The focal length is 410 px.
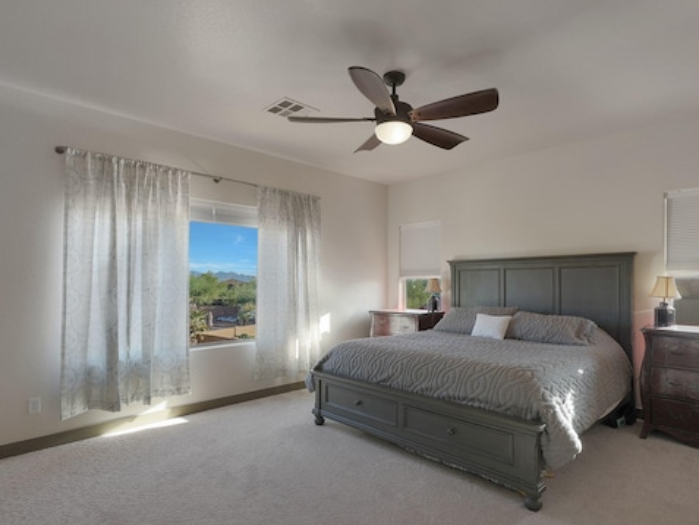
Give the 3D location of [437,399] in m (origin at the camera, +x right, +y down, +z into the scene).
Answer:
(0.64, 0.98, 2.87)

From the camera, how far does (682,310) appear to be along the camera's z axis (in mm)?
3680

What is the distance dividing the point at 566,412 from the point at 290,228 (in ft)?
11.6

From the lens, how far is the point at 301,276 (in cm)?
506

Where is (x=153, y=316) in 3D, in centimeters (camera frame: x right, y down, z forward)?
(-182, 51, 396)

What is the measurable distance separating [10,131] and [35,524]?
284cm

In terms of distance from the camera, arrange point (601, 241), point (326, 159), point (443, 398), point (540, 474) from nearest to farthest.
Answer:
point (540, 474) → point (443, 398) → point (601, 241) → point (326, 159)

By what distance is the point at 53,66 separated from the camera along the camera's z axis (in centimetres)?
311

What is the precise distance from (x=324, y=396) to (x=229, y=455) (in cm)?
95

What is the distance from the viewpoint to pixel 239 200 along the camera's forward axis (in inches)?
186

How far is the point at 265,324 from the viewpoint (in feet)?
15.6

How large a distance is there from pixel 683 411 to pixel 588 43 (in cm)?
287

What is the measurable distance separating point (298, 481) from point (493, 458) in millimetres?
1289

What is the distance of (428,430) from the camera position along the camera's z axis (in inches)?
114

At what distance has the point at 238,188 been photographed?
4.71 metres

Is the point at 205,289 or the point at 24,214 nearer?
the point at 24,214

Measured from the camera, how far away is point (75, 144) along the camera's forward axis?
3731mm

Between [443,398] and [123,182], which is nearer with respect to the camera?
[443,398]

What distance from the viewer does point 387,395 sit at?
3186 mm

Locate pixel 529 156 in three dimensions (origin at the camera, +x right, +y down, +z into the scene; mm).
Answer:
(2106, -1226, 4728)

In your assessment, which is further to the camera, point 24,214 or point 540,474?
point 24,214

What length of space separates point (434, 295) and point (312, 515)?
12.0 feet

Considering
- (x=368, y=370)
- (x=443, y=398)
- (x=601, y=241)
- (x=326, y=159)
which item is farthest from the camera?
(x=326, y=159)
